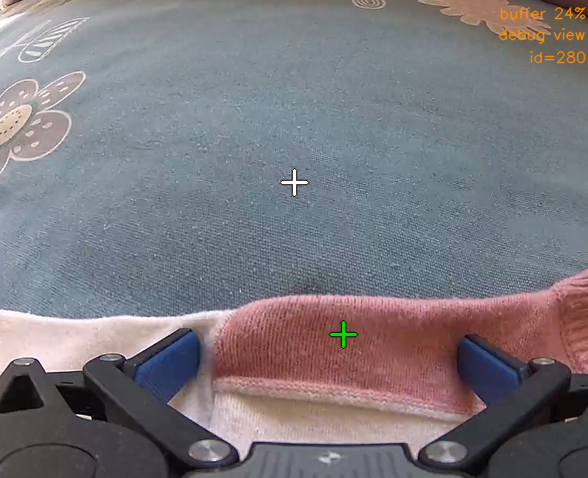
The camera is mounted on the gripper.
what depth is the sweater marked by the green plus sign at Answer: 13.5 centimetres
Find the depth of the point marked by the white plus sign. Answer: 19.4 centimetres
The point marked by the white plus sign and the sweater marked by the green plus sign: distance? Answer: 8.6 centimetres
